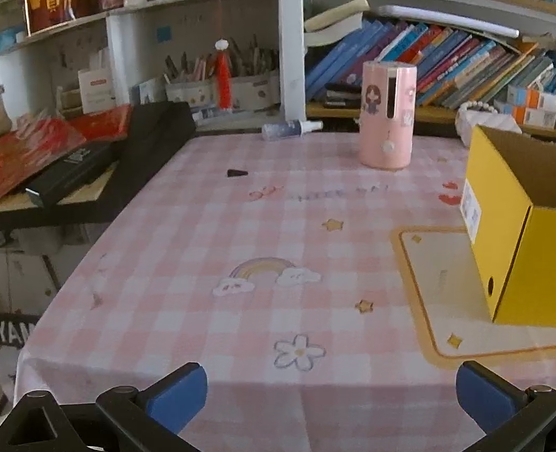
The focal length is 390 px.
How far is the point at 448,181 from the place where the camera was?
573 millimetres

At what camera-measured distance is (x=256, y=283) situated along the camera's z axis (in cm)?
38.6

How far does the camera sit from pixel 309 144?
73.4 cm

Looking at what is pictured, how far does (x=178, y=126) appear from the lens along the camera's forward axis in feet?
2.564

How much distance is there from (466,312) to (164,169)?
54.8 cm

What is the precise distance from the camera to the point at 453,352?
0.287 meters

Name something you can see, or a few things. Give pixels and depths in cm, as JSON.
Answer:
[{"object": "pink checked worktop", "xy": [246, 245], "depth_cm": 44.7}, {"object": "pink canister", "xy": [386, 115], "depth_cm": 56.7}]

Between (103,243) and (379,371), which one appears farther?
(103,243)

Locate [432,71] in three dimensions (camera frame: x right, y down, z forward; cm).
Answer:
(33.0, -35.3, 78.4)

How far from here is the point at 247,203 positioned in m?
0.537

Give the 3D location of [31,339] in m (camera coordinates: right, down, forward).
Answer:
(-0.256, 0.105, 0.334)

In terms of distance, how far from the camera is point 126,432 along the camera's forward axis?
0.073 metres

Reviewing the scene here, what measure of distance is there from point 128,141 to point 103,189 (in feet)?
0.464

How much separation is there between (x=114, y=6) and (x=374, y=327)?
2.977 feet

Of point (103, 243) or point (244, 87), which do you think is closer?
point (103, 243)

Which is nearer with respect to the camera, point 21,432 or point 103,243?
point 21,432

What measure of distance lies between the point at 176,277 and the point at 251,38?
2.570 feet

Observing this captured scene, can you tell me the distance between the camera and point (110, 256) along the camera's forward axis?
0.450m
